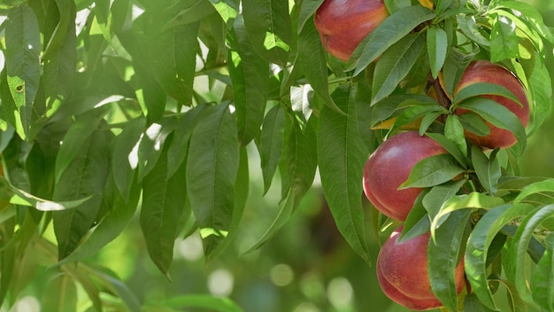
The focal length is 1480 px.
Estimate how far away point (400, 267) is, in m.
1.05
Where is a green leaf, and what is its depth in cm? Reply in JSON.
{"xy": [342, 169], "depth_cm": 119.1}
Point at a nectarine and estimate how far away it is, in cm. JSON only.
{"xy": [396, 172], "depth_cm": 106.4}
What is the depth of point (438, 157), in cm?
105.1
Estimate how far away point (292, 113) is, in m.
1.29
